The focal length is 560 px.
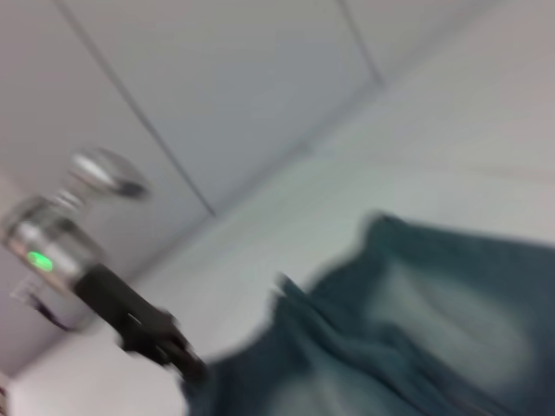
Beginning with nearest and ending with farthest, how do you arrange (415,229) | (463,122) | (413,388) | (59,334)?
(413,388) < (415,229) < (463,122) < (59,334)

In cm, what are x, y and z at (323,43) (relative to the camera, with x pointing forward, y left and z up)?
(97.7, -7.9, 28.6)

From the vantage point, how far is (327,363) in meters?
0.48

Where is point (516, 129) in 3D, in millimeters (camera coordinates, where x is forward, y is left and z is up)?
(633, -267, 88)

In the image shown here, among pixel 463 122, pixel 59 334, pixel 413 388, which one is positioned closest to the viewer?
pixel 413 388

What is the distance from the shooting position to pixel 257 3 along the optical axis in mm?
909

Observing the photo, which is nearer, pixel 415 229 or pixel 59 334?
pixel 415 229

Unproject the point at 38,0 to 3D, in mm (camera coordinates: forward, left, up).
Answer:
(775, 325, 283)

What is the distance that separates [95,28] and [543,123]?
1.993ft

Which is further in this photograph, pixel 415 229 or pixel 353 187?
pixel 353 187

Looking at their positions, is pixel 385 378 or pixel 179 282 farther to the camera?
pixel 179 282

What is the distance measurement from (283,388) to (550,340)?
223 mm

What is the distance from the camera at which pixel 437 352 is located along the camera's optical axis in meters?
0.43

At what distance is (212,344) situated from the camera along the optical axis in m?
0.63

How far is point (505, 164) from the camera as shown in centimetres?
58.7

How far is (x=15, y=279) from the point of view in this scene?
84.5 centimetres

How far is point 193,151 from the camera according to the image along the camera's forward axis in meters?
0.92

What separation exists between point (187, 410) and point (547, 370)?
332 millimetres

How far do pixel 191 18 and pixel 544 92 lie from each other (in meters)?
0.52

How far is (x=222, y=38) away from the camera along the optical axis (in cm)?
89.8

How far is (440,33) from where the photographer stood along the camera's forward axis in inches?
42.35

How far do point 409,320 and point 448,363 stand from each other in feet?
0.21

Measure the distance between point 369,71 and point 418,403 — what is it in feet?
2.44
